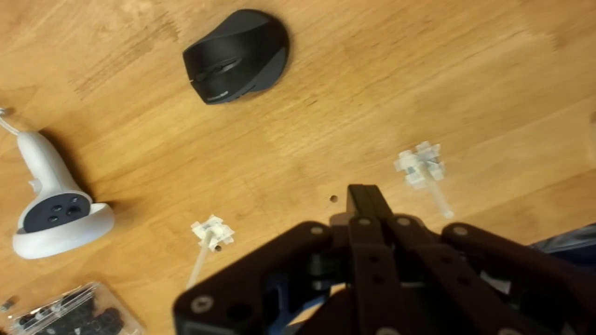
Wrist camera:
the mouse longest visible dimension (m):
0.104
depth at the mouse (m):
0.299
